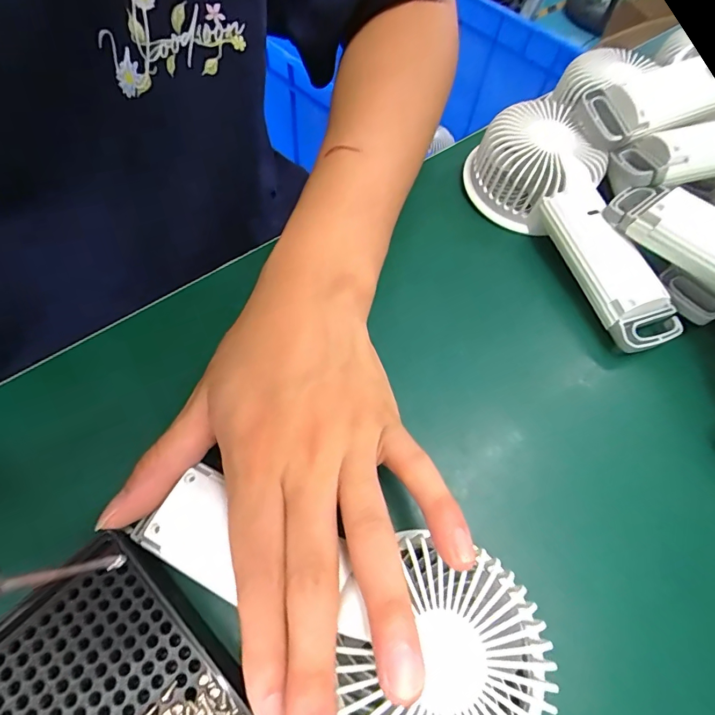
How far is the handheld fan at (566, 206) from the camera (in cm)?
27.0
